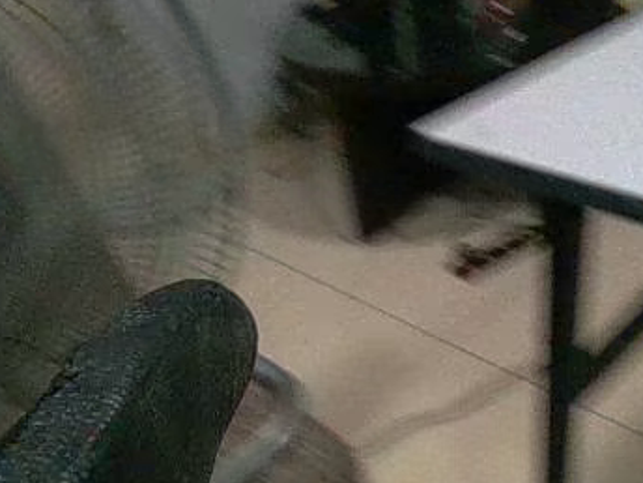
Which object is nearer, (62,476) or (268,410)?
(62,476)

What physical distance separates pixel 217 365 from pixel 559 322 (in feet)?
1.432

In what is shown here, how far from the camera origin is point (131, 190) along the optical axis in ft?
1.692

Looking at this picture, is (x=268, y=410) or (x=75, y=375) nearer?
(x=75, y=375)

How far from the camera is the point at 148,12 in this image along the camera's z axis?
485 millimetres

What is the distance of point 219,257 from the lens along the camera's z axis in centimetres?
56.4

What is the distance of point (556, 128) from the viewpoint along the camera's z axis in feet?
1.514

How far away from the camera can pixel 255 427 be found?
646 mm

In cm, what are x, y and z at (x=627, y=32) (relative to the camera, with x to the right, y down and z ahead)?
(24.3, -16.6, 58.1)

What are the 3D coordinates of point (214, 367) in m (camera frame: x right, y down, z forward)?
(-0.012, 0.014, 0.088)

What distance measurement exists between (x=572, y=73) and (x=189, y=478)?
511mm

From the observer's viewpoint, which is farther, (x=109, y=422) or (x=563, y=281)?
(x=563, y=281)

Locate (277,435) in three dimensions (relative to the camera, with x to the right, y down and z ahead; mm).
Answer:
(-34, 159, 630)

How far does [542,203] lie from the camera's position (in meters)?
0.437

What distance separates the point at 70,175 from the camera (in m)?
0.491

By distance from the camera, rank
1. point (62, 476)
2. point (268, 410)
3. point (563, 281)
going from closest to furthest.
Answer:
point (62, 476)
point (563, 281)
point (268, 410)

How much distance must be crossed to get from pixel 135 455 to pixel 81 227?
45.3 centimetres

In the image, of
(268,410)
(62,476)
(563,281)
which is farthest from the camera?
(268,410)

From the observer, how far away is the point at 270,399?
0.667m

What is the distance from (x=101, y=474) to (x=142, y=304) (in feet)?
0.097

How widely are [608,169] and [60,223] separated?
0.329 meters

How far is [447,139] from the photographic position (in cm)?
47.2

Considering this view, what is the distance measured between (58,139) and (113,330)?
42.8cm
